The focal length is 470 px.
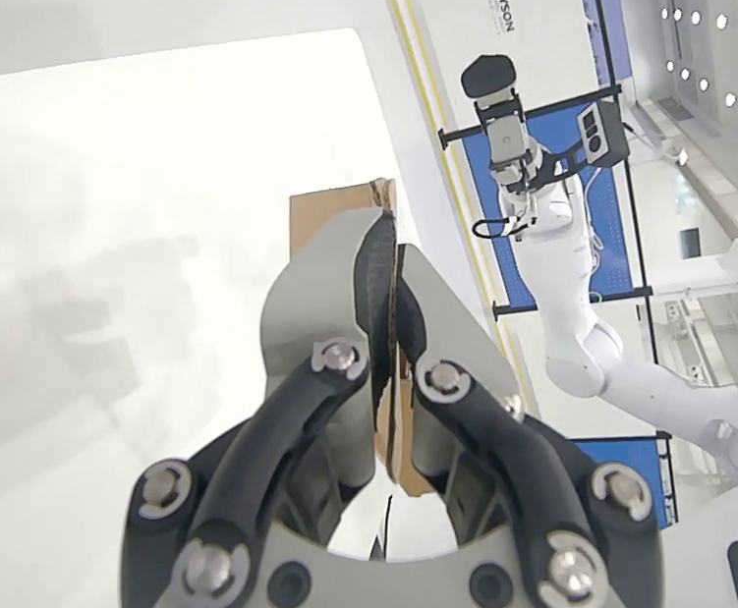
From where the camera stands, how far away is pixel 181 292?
0.377 meters

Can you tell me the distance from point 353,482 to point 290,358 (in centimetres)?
2.9

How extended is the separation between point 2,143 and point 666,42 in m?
7.362

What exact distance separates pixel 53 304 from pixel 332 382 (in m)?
0.267

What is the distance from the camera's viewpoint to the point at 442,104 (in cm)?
308.4

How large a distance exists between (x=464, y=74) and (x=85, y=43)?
2.997 feet

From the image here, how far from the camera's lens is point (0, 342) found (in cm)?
25.7

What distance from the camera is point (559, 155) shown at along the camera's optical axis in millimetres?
545

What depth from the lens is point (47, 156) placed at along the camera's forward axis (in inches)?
11.27

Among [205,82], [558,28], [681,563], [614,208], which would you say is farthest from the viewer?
[614,208]

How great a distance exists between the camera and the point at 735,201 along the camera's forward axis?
516.0 cm

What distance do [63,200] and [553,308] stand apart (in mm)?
623

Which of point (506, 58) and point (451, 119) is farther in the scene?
point (451, 119)

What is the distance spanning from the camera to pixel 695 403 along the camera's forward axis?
2.161 feet

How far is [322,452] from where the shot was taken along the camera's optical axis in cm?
8.7

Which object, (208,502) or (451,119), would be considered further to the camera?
(451,119)

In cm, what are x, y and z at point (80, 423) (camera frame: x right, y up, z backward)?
(-17.4, -7.2, -29.6)

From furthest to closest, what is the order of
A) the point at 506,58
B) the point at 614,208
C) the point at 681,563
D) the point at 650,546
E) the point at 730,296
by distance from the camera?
1. the point at 730,296
2. the point at 614,208
3. the point at 681,563
4. the point at 506,58
5. the point at 650,546

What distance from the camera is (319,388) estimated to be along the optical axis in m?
0.087

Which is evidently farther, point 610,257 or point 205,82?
point 610,257

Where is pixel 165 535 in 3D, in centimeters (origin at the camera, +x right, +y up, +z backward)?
(-2.9, -3.3, -7.1)

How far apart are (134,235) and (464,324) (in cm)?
30.6

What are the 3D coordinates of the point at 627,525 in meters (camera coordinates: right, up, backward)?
(0.038, -0.033, -0.069)
